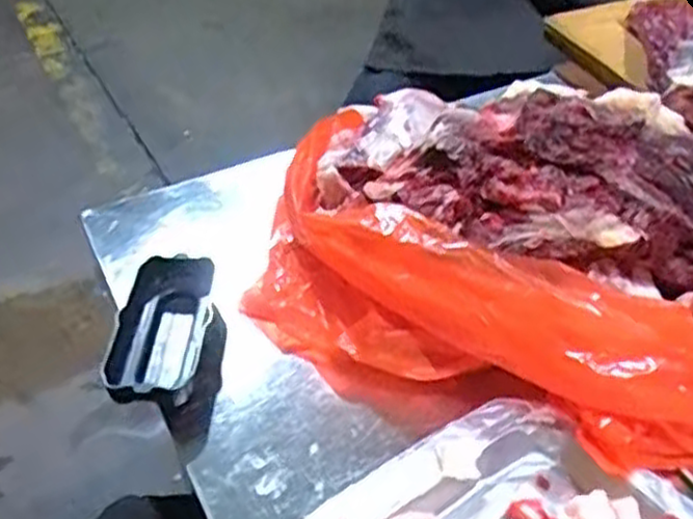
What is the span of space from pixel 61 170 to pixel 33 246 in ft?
0.584

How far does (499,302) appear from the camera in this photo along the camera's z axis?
423 millimetres

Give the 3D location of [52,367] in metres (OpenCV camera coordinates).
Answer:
(-0.471, 0.174, 1.289)

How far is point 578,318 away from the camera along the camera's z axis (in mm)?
409

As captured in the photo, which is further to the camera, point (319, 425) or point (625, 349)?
point (319, 425)

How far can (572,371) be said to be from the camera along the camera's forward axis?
1.337 feet

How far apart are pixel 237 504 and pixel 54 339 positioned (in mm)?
975

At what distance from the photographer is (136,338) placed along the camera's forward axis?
491mm

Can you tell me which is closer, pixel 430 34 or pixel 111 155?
pixel 430 34

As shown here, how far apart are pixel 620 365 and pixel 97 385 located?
88.1 centimetres

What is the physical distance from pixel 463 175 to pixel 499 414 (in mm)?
145

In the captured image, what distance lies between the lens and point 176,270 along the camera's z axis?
0.517 meters

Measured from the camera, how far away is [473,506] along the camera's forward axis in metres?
0.408

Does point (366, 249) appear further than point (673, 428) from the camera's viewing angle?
Yes

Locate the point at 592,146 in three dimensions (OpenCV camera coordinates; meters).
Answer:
(0.143, -0.066, 0.471)

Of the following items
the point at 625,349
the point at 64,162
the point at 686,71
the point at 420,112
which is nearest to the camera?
the point at 625,349

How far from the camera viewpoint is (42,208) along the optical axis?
1.618 metres

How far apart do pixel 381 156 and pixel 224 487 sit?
9.42 inches

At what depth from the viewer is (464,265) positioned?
0.430 metres

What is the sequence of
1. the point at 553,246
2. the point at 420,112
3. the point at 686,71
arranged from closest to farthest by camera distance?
the point at 553,246 → the point at 420,112 → the point at 686,71

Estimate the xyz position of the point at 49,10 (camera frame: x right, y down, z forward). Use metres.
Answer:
(-0.776, -0.650, 2.103)

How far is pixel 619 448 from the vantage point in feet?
1.314
